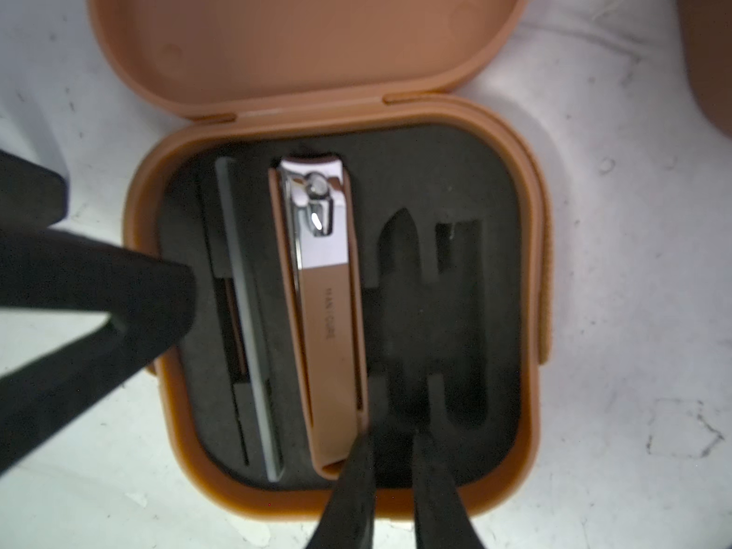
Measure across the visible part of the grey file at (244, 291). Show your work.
Actual size ~ 9.0 cm
Edge pixels: (222, 157), (277, 480)
Size in the image = sqrt((277 - 222)**2 + (480 - 157)**2) = 328 px
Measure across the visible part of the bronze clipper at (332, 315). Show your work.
Actual size ~ 1.9 cm
Edge pixels: (290, 320), (360, 312)
Size in the image = sqrt((360 - 290)**2 + (320 - 312)**2) = 70 px
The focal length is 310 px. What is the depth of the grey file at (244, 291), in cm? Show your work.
Distance = focal length * actual size / size in the image = 310 * 9.0 / 328 = 8.5 cm
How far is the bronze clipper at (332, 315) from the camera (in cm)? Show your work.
Distance = focal length * actual size / size in the image = 310 * 1.9 / 70 = 8.4 cm
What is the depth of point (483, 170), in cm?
7.8
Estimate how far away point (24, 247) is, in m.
0.040
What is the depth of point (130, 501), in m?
0.123
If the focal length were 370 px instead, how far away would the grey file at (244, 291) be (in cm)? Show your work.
Distance = focal length * actual size / size in the image = 370 * 9.0 / 328 = 10.2 cm
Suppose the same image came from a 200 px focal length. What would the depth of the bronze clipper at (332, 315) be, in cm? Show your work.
Distance = focal length * actual size / size in the image = 200 * 1.9 / 70 = 5.4 cm
